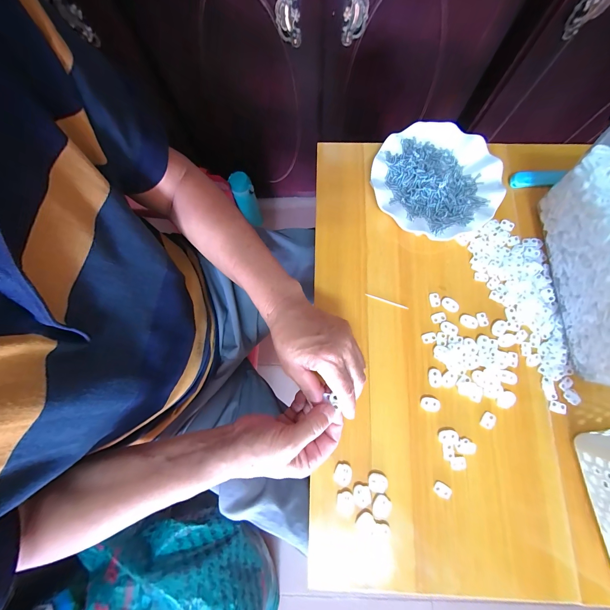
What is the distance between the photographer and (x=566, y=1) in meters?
0.407

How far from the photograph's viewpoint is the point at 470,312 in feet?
1.197

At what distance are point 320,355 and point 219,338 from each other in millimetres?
243

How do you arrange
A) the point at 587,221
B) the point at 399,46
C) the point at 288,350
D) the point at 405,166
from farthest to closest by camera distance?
the point at 399,46
the point at 405,166
the point at 587,221
the point at 288,350

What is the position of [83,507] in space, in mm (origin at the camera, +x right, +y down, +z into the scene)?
(-216, 197, 261)

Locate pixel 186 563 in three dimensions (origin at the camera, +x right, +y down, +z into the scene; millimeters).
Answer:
(-228, 497, 513)

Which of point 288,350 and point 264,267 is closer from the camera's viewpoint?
point 288,350

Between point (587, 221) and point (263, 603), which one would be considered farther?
point (263, 603)

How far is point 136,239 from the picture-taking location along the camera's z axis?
0.266 meters

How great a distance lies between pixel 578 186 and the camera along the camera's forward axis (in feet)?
1.050

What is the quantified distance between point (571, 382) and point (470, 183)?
30.2 cm

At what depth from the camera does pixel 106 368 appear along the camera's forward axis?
24.4 cm

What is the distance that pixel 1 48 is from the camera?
157 millimetres

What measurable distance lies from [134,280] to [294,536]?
362mm

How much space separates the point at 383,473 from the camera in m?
0.323

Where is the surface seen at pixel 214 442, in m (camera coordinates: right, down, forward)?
(-0.095, 0.144, 0.282)

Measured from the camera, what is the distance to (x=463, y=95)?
576 millimetres

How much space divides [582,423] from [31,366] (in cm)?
56.4

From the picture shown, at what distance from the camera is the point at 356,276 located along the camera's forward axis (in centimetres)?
38.3

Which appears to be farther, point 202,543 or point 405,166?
point 202,543

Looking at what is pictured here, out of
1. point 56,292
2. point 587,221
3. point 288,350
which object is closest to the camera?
point 56,292

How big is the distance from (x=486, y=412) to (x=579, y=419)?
112 mm

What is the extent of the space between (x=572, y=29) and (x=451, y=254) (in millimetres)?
434
